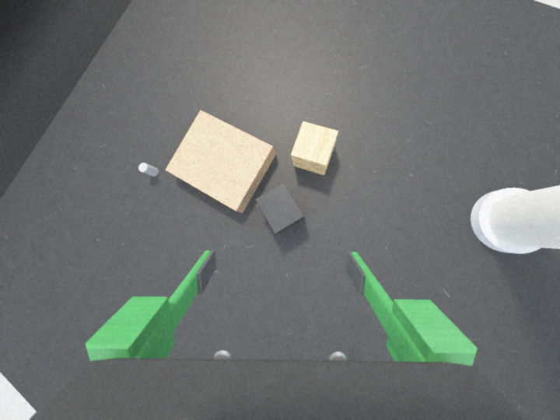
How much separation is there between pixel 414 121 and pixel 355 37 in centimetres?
18.3

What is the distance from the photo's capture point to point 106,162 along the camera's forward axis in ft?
1.416

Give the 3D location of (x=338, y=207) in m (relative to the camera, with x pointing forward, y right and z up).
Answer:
(0.358, 0.095, 0.004)

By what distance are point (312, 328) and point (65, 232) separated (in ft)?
1.604

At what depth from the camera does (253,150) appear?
1.163 feet

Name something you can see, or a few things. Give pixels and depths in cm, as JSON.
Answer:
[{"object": "box", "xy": [222, 161], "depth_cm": 36.0}, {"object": "block", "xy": [280, 208], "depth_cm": 31.9}, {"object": "cap", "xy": [148, 169], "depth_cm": 39.0}]

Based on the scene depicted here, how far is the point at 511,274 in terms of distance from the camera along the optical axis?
313mm

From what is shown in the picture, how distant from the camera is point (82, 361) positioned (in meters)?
0.391

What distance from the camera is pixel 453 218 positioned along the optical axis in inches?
13.06

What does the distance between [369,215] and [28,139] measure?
804 mm

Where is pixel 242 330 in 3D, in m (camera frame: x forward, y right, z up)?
(0.357, -0.061, -0.194)

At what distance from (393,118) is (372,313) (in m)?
0.308

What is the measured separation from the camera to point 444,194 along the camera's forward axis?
0.337 m

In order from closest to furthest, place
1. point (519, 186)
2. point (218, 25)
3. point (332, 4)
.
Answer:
point (519, 186) < point (332, 4) < point (218, 25)

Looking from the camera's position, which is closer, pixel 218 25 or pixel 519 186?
pixel 519 186

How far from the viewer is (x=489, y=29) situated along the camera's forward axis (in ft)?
1.169

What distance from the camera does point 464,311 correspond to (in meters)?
0.316

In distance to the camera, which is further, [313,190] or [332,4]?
[332,4]
